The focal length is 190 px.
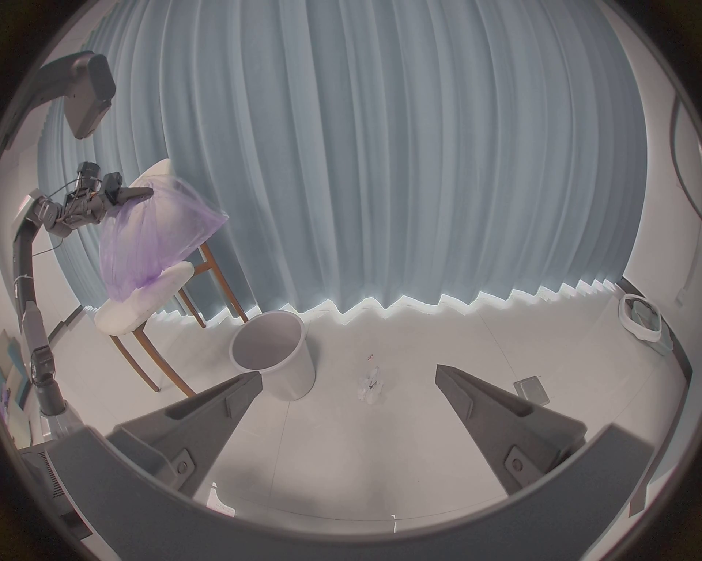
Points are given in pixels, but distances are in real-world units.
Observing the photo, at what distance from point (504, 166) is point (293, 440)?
3.703 feet

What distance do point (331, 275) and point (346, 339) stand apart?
27.6 centimetres

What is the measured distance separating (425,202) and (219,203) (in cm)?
75.0

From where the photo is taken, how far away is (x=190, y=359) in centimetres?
70.9

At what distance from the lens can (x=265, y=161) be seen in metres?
0.52

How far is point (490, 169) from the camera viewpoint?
1.669 ft

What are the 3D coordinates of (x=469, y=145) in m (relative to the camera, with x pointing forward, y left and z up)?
(0.478, -0.395, 0.448)

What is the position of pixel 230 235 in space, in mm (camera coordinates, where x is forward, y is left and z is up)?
(657, 468, 182)

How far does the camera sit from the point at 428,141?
49.6 centimetres

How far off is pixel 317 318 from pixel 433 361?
1.789 ft

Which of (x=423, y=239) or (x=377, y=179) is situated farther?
(x=423, y=239)

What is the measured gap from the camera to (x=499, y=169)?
0.50 meters

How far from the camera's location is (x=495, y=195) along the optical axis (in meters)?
0.55

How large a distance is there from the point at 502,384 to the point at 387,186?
785 millimetres

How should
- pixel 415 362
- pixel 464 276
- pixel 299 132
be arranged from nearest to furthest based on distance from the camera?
pixel 299 132 → pixel 415 362 → pixel 464 276

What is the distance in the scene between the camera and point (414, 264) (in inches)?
31.32

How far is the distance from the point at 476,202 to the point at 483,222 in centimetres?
9.1

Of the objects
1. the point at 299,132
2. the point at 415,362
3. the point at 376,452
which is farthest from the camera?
the point at 415,362

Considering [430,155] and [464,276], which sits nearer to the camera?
[430,155]

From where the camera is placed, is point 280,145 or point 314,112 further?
point 280,145

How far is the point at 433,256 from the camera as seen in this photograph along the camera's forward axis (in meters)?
0.73

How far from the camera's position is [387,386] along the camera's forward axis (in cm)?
57.7

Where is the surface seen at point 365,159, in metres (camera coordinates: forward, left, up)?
(0.570, -0.053, 0.408)
